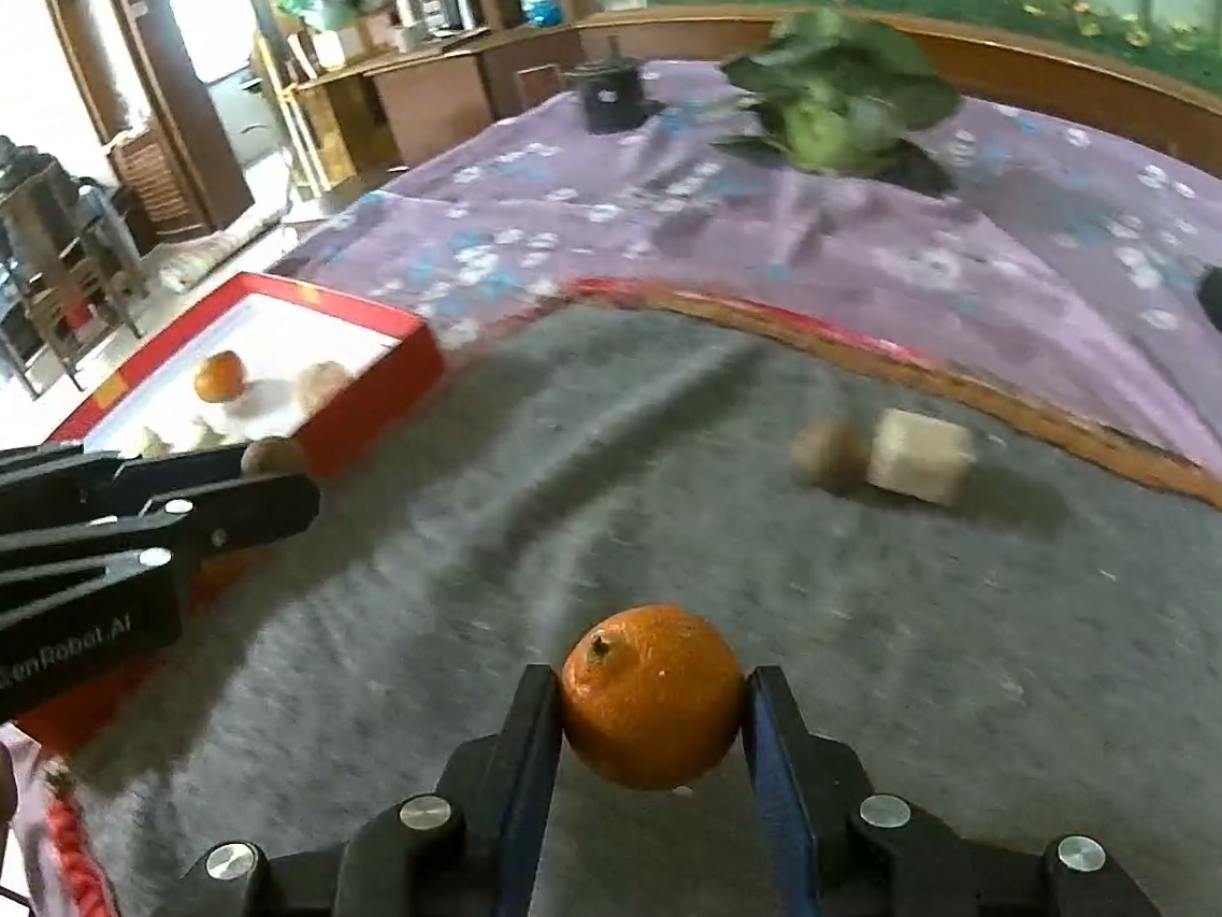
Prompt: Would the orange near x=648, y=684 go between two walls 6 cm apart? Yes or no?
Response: Yes

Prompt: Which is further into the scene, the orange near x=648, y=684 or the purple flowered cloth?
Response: The purple flowered cloth

